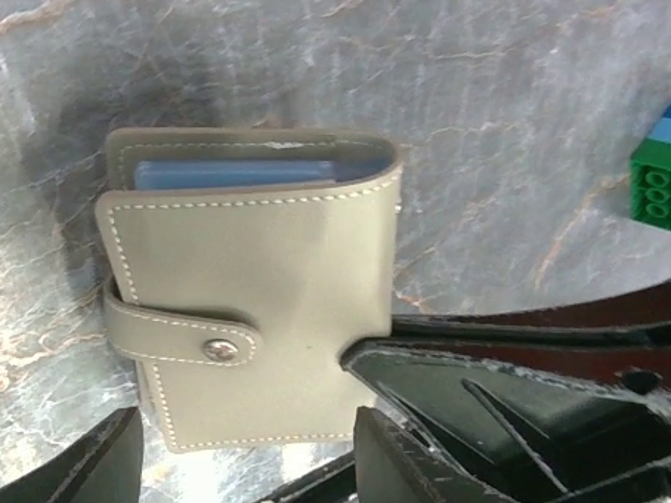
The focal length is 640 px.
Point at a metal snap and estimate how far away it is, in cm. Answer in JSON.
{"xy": [220, 351], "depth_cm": 18.6}
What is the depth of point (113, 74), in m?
0.170
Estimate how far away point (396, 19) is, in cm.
22.8
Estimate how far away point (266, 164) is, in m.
0.160
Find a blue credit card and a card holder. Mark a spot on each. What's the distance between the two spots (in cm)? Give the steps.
Blue credit card: at (160, 173), depth ≈ 15.8 cm
Card holder: at (251, 284), depth ≈ 17.4 cm
Difference in the image plane ≈ 3.4 cm
Depth difference = 17.4 - 15.8 = 1.6 cm
Straight-line distance = sqrt(difference in the image plane^2 + depth difference^2) = sqrt(3.4^2 + 1.6^2) = 3.8 cm
